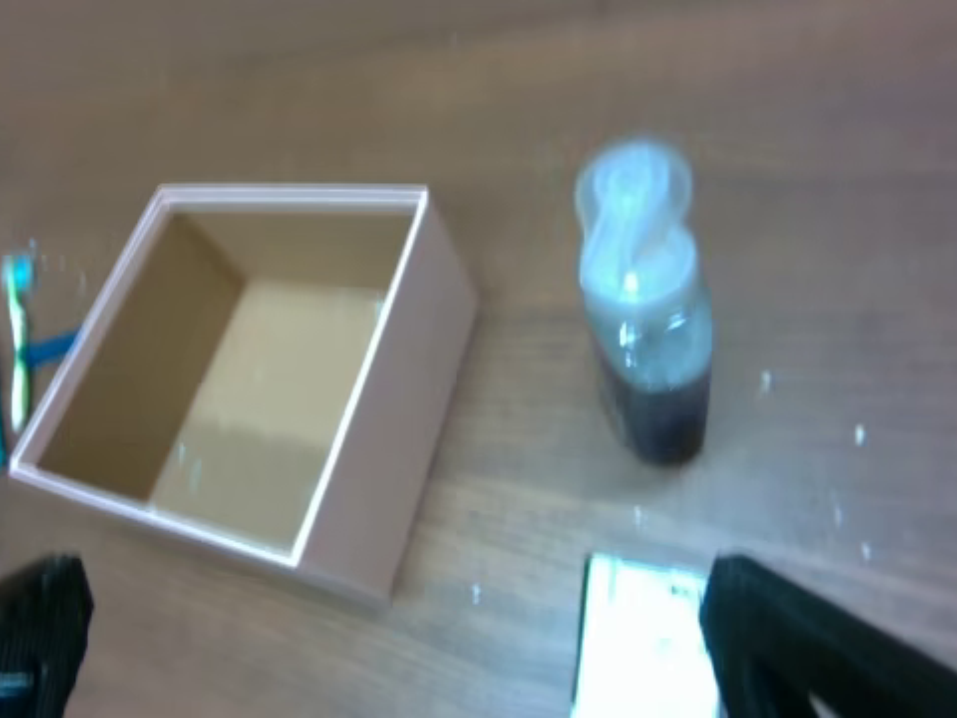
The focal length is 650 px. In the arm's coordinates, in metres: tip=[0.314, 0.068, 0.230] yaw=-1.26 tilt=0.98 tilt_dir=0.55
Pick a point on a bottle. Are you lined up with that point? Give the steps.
Bottle: at (646, 306)
Spot straight below the gripper: (564, 676)
Gap right in the image ≈ 0.054 m
Gap up in the image ≈ 0.107 m
Image right, in the arm's axes = (cos(yaw), sin(yaw)) = (cos(-1.26), sin(-1.26)) = (0.306, -0.952)
Image up, in the arm's axes = (-sin(yaw), cos(yaw)) = (0.952, 0.306)
Move = gap right × image right + gap up × image up = 0.054 × (0.306, -0.952) + 0.107 × (0.952, 0.306) = (0.118, -0.019) m
Goal = tip + move = (0.314, 0.068) + (0.118, -0.019) = (0.432, 0.049) m
Distance to move = √(0.118² + (-0.019)²) = 0.120 m
Lined up (within 0.02 m)? 0.120 ≥ 0.02, so no
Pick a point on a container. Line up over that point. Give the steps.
Container: at (240, 415)
Spot straight below the gripper: (564, 676)
Gap right in the image ≈ -0.190 m
Gap up in the image ≈ 0.155 m
Image right, in the arm's axes = (cos(yaw), sin(yaw)) = (cos(-1.26), sin(-1.26)) = (0.306, -0.952)
Image up, in the arm's axes = (-sin(yaw), cos(yaw)) = (0.952, 0.306)
Move = gap right × image right + gap up × image up = -0.190 × (0.306, -0.952) + 0.155 × (0.952, 0.306) = (0.089, 0.228) m
Goal = tip + move = (0.314, 0.068) + (0.089, 0.228) = (0.403, 0.296) m
Distance to move = √(0.089² + 0.228²) = 0.245 m
Already lined up (within 0.02 m)? 0.245 ≥ 0.02, so no
